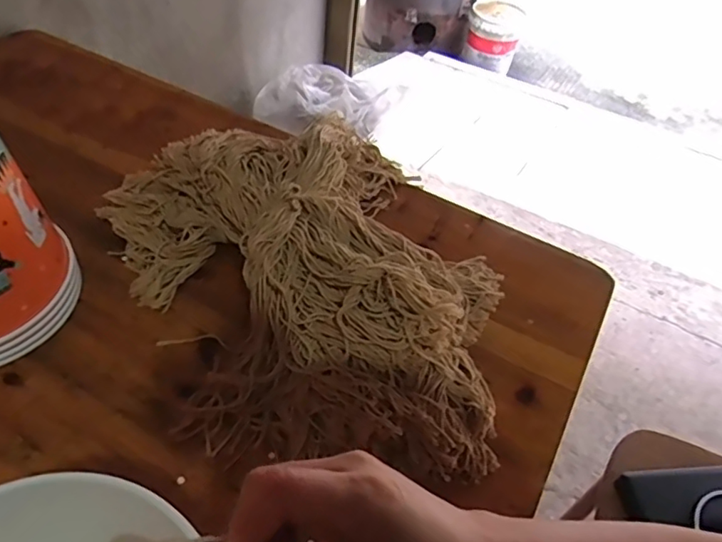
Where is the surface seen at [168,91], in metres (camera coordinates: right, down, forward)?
(-0.251, -0.234, 0.712)

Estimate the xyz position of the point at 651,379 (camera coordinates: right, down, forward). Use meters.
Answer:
(0.672, 0.252, 1.315)

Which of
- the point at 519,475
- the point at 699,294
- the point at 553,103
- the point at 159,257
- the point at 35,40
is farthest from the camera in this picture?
the point at 553,103

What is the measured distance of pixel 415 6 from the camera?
8.791 feet

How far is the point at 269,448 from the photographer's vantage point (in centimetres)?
40.4

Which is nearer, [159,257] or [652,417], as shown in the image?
[159,257]

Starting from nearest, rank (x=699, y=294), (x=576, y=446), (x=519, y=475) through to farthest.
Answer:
(x=519, y=475) → (x=576, y=446) → (x=699, y=294)

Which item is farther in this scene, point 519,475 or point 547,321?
point 547,321

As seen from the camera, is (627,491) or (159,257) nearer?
(159,257)

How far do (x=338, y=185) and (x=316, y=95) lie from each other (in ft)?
2.45

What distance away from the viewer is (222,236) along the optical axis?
0.53 m

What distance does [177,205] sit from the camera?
53.7cm

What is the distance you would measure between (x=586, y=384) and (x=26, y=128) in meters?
1.20

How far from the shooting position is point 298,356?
1.414 ft

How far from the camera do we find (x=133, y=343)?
457mm

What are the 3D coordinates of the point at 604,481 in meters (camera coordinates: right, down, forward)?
(0.345, 0.299, 0.804)

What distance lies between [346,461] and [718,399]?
1.34 metres

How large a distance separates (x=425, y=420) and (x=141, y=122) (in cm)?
50.9

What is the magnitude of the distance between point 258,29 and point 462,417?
1.13 meters

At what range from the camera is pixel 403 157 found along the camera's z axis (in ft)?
9.12

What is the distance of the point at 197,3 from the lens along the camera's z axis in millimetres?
1073

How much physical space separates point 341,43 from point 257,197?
1.16 meters

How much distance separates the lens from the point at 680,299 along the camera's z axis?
1500mm
